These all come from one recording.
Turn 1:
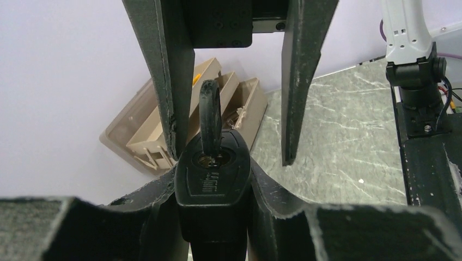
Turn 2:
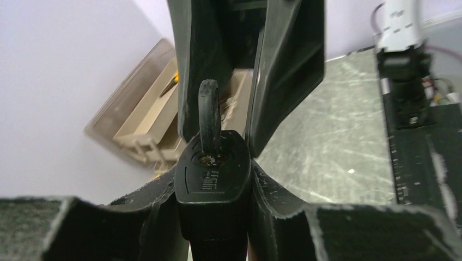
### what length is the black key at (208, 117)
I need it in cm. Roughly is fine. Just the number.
3

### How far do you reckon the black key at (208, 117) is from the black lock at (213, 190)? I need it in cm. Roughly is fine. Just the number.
3

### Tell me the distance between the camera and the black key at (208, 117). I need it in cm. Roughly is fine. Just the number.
9

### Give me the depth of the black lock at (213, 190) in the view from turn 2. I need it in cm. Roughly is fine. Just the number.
9

